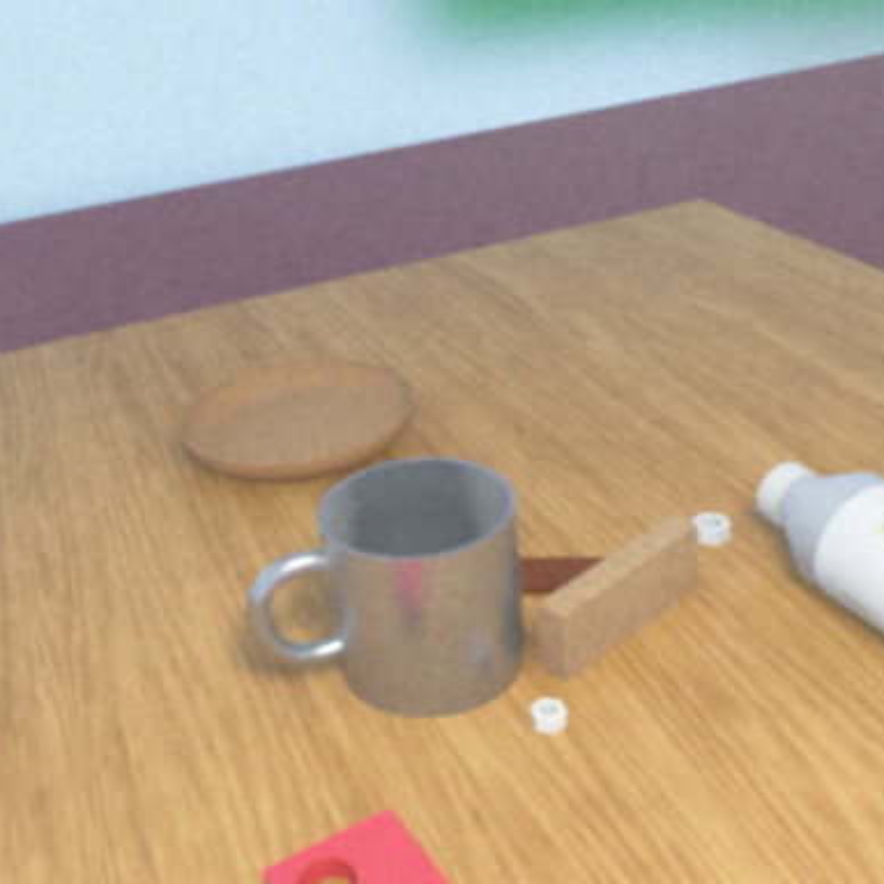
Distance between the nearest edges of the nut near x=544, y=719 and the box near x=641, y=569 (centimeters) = 1.9
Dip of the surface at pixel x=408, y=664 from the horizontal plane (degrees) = 90
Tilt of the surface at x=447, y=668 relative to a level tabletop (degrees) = 90
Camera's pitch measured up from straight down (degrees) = 62
